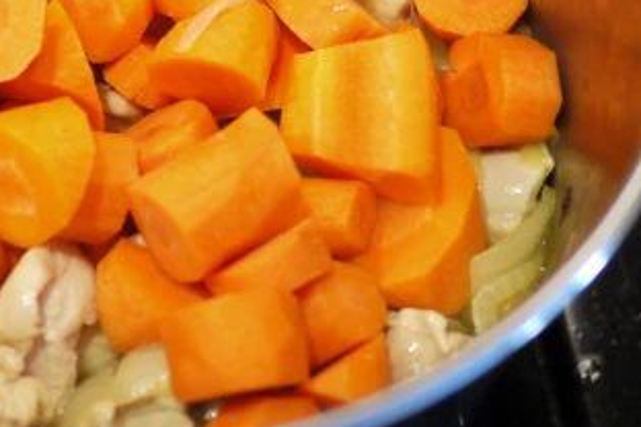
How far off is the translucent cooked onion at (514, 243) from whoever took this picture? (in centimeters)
43.6 centimeters.

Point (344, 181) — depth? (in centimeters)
43.1 centimeters.

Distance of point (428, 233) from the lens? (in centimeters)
42.9 centimeters.

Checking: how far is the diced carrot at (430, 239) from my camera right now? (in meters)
0.428 meters.

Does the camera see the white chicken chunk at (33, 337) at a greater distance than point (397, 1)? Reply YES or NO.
NO.

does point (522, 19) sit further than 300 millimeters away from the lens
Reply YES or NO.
YES.

